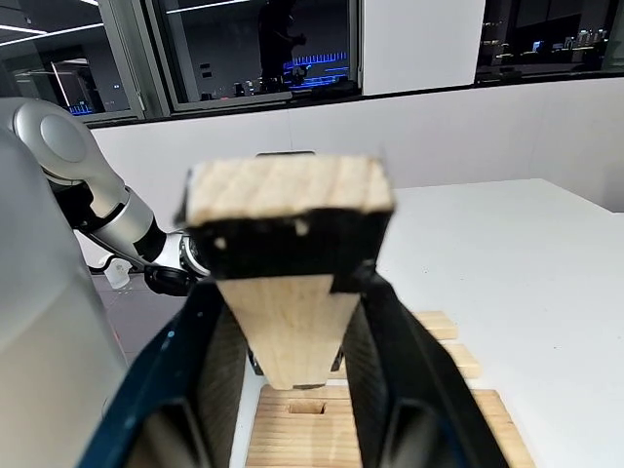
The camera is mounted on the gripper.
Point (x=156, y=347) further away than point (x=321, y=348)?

no

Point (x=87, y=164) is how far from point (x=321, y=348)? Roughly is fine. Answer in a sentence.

Taking depth into account, point (x=321, y=348) and point (x=87, y=164) are 315 millimeters apart.

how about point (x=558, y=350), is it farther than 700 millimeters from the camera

no

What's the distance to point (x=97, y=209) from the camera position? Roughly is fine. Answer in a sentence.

Measured from the camera, point (x=97, y=209) is 311 millimeters away.

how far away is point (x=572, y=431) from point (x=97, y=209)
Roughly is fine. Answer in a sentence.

A string stretched from point (x=97, y=209) to point (x=572, y=431) would measure 512 millimeters.

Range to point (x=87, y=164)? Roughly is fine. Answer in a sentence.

Point (x=87, y=164) is at a depth of 288 millimeters.

